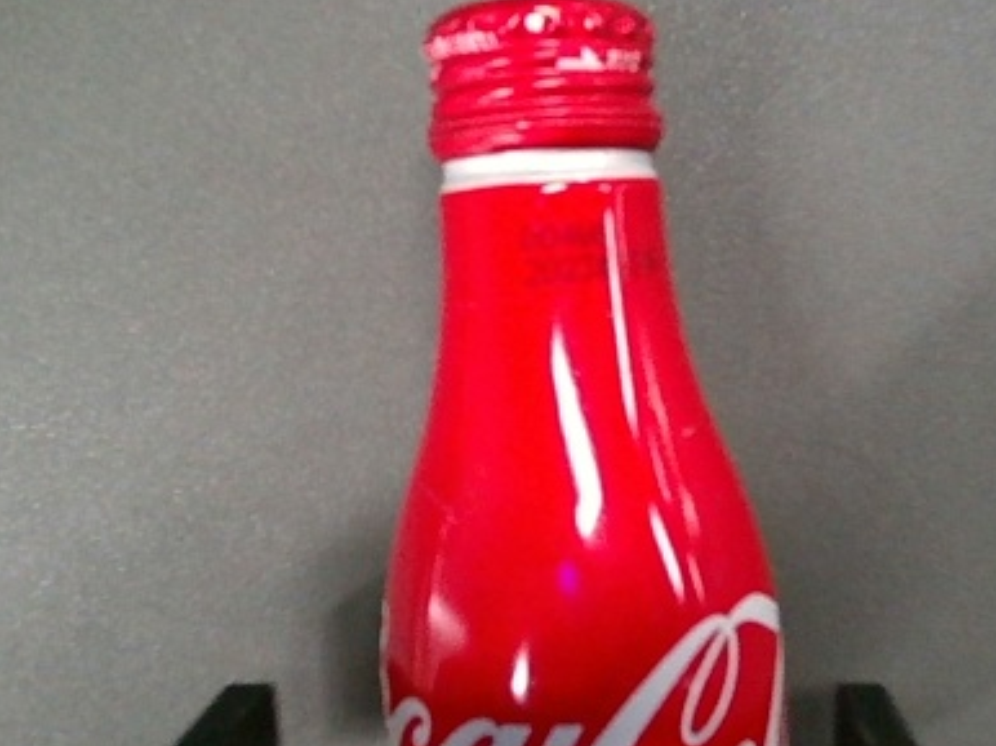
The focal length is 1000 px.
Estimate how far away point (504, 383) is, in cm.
11.2
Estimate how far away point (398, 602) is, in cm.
11.7
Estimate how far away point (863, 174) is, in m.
0.149
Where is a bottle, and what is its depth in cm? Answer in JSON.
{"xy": [587, 662], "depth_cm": 10.5}
